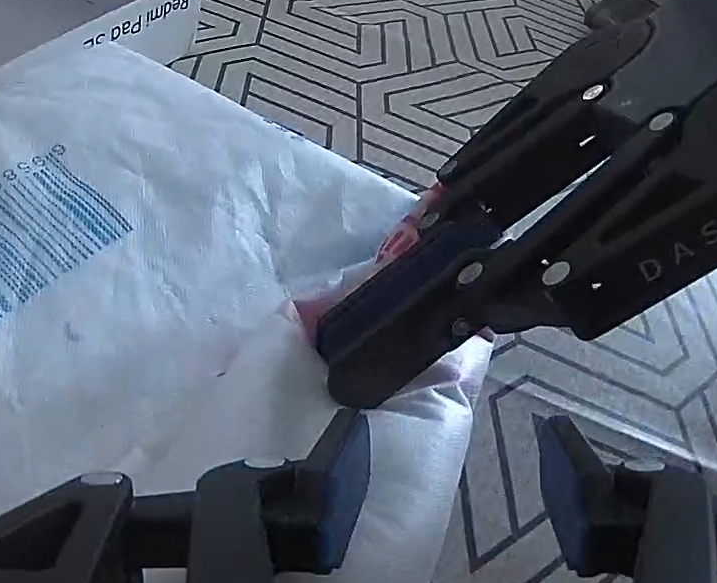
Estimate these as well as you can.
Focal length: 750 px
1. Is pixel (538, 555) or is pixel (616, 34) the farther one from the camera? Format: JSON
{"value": "pixel (616, 34)"}
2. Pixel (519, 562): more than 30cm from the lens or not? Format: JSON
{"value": false}
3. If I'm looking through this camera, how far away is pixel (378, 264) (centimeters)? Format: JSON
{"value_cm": 22.7}
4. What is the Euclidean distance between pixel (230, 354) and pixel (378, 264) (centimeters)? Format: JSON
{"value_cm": 5.5}
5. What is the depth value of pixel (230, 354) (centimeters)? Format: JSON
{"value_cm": 20.2}
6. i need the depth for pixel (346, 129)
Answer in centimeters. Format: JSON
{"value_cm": 32.1}
